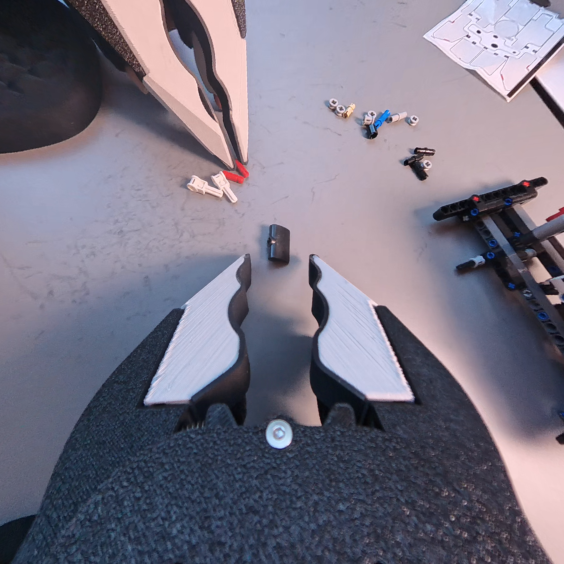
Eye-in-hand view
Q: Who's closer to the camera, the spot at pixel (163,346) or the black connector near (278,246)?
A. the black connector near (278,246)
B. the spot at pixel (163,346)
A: B
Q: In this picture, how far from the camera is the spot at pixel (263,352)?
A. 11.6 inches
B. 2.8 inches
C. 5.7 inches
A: C
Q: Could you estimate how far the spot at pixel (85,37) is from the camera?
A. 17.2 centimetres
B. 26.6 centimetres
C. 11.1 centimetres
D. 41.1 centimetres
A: A
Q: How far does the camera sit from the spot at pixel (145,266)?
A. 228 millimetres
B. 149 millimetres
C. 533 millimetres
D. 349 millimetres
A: B
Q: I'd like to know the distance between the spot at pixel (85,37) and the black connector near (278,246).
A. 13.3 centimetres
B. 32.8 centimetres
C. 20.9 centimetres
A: C
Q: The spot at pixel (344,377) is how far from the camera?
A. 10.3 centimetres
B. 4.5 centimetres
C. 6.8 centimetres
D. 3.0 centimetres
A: C
